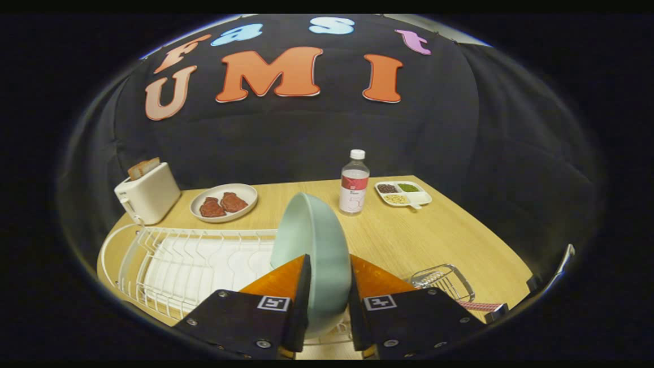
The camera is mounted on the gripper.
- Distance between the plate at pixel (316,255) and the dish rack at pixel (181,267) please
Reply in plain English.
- Just about 337mm.
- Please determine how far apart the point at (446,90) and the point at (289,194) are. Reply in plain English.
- The distance is about 816mm.
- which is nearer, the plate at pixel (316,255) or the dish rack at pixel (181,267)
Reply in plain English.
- The plate, by the look of it.
